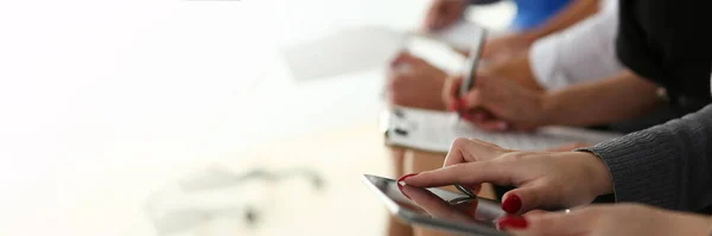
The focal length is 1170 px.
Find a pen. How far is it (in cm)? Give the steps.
Pixel: (471, 65)
Edges: (457, 123), (482, 27)
Span in pixels = sqrt((482 - 457)^2 + (123 - 27)^2) = 99 px
True span ≈ 12.0 cm
Depth = focal length * true span / span in pixels = 1170 * 12.0 / 99 = 141.8 cm
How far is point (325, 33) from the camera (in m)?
1.791
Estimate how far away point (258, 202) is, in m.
1.692
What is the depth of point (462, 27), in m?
1.806
